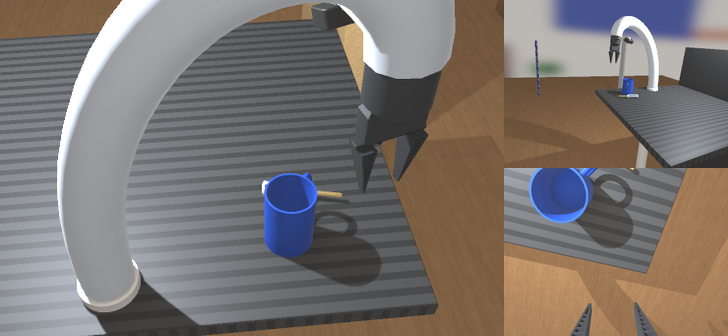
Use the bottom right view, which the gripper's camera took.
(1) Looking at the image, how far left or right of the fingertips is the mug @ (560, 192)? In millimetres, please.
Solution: 93 mm left
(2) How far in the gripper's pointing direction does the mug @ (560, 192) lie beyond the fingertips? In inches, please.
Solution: 8.0 in
